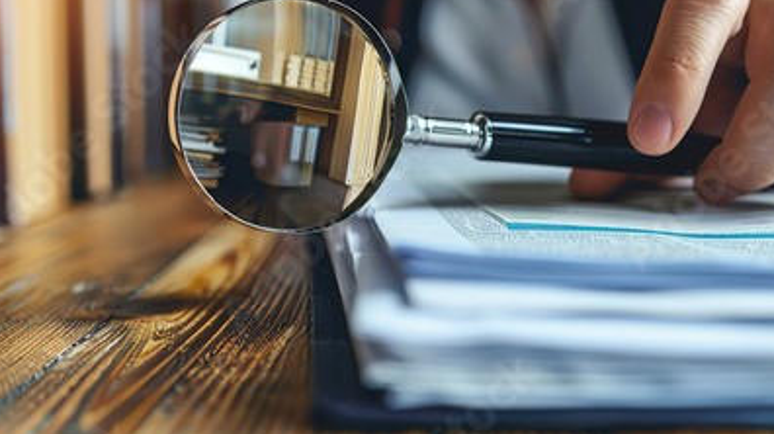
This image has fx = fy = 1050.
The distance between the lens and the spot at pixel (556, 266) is 24.0 cm.
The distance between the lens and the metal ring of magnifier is 32.1 cm.
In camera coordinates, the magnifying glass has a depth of 31.2 cm.
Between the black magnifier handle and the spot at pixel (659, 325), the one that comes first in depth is the spot at pixel (659, 325).
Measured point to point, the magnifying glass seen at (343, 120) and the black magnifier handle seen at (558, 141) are 7.4 cm apart.
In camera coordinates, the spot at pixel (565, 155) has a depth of 34.1 cm.
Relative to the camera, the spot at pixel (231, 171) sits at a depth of 31.4 cm.
